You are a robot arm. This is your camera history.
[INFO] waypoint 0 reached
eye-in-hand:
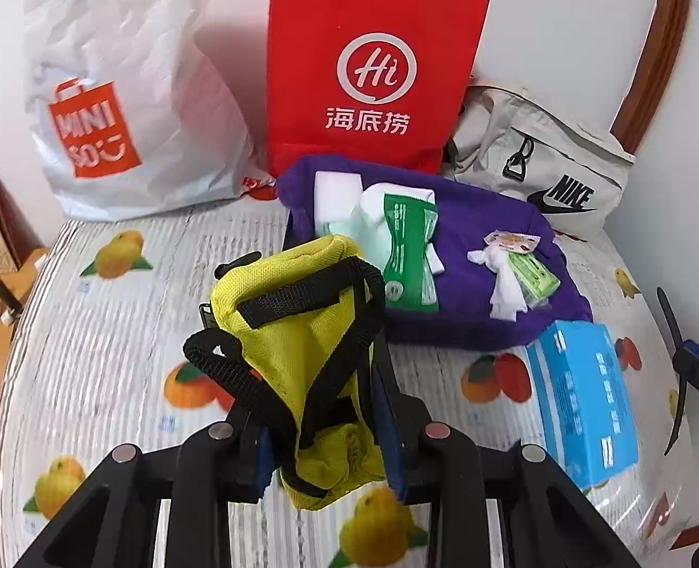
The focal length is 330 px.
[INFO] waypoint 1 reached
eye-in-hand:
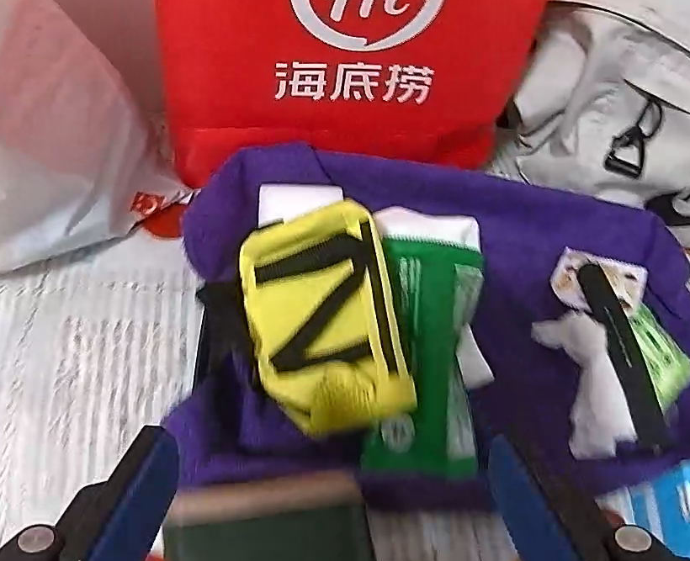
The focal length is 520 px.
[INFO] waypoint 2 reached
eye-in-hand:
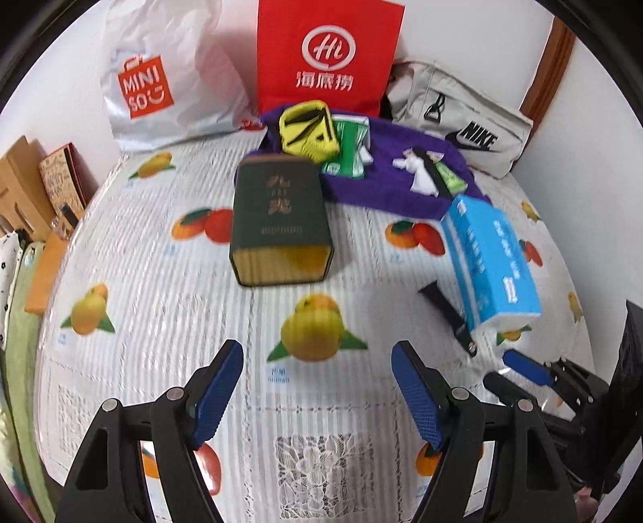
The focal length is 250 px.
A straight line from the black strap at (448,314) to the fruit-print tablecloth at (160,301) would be 0.289 m long.
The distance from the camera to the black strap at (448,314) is 0.231 m.
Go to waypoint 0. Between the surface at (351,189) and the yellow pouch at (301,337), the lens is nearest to the yellow pouch at (301,337).
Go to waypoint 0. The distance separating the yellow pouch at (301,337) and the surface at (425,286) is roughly 0.187 m.
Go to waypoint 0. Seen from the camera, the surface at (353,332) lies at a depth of 0.109 m.
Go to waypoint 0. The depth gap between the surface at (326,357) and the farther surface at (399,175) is 0.274 m.
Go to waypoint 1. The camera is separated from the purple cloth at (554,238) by 0.362 m.
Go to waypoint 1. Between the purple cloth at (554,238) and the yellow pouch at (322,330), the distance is 0.213 m.
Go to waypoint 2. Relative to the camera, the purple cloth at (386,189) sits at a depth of 0.267 m.
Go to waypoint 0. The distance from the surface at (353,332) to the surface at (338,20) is 0.300 m.
